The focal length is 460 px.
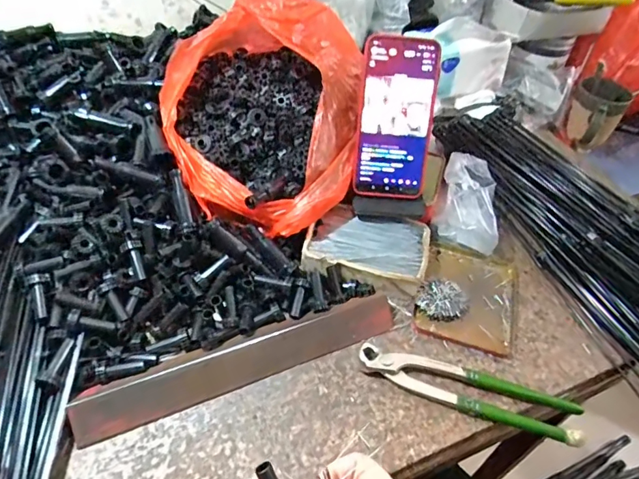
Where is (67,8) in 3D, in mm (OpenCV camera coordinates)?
(-351, -322, 634)

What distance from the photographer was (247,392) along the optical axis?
0.411 meters

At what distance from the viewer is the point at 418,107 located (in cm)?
47.2

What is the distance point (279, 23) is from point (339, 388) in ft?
1.208

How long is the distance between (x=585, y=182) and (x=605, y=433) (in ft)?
3.040

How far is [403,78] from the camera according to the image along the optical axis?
465mm

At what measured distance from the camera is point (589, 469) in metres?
1.102

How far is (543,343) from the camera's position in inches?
18.28

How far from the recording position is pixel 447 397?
414 mm

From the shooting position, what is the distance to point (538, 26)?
72.1 cm

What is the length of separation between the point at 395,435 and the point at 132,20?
0.654 meters

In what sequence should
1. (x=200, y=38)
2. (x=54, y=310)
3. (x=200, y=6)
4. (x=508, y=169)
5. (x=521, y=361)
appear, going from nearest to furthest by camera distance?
(x=54, y=310)
(x=521, y=361)
(x=200, y=38)
(x=508, y=169)
(x=200, y=6)

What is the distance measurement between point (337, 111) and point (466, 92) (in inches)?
13.01

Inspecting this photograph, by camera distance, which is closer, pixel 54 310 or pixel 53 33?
pixel 54 310

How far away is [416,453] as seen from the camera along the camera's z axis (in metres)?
0.384

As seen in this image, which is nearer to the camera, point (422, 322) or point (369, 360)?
point (369, 360)

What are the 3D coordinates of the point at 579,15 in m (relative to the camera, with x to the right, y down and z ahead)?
(0.421, -0.363, 0.719)

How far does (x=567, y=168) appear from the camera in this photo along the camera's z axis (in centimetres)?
60.7

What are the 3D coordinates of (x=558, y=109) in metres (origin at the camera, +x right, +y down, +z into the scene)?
(0.397, -0.215, 0.743)

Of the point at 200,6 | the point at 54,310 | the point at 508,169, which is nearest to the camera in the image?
the point at 54,310

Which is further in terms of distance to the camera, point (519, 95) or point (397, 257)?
point (519, 95)

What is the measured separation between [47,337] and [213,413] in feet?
0.504

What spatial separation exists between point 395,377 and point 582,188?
1.187 ft
